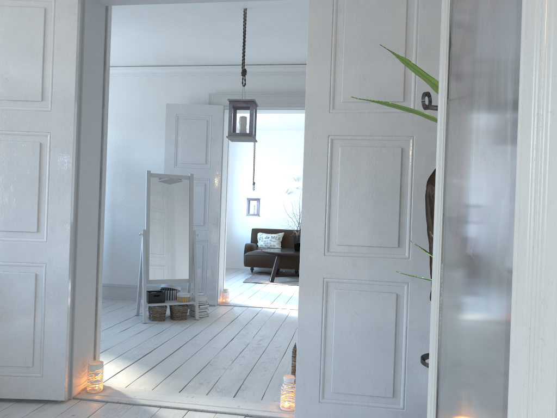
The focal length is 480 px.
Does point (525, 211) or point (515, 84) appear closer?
point (525, 211)

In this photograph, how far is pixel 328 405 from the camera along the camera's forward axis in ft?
7.94

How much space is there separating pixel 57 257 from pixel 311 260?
1.39 m

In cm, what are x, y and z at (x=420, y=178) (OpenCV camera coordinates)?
(70, -19, 236)

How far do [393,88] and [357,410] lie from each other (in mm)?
1603

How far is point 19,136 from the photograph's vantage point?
265cm

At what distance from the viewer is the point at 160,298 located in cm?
477

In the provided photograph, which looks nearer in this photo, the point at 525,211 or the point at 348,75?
the point at 525,211

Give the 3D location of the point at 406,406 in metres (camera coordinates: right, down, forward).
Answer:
(0.63, 0.92, 2.36)

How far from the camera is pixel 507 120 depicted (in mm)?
2663

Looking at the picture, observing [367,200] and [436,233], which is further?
[367,200]

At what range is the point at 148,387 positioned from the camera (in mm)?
2957

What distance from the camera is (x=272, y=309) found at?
18.2 feet

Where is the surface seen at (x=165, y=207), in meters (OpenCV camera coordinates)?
(-1.16, -0.10, 4.94)

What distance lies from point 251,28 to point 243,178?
5364 mm

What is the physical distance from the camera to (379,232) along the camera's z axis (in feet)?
7.83

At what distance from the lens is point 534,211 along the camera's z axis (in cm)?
39

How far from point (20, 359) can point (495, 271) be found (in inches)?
105

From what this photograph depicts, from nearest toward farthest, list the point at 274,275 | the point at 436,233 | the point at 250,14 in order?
the point at 436,233
the point at 250,14
the point at 274,275

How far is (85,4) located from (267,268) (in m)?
6.44

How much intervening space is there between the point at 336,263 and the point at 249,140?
77.5 inches

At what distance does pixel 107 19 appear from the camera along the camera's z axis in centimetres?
298

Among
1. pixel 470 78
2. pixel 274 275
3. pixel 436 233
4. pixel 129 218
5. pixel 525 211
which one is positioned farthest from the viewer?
pixel 274 275
